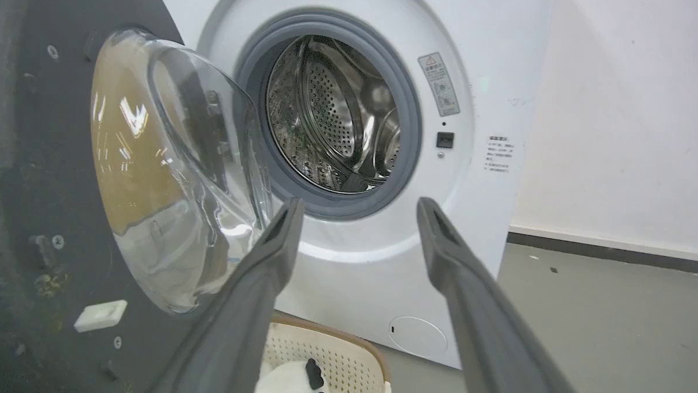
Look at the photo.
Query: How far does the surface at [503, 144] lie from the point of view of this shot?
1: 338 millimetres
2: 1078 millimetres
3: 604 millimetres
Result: 1
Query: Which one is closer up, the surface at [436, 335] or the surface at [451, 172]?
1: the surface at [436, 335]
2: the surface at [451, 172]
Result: 2
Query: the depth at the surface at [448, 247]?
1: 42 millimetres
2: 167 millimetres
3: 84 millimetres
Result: 3
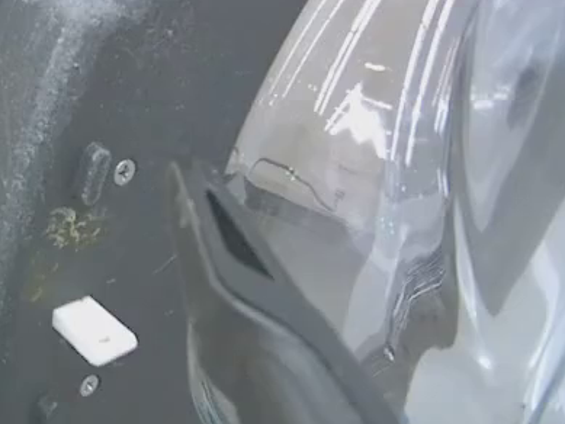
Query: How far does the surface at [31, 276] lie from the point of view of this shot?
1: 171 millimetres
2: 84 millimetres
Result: 1
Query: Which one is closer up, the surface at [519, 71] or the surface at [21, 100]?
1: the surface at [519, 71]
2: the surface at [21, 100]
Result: 2
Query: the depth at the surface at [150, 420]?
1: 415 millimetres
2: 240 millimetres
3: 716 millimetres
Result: 2
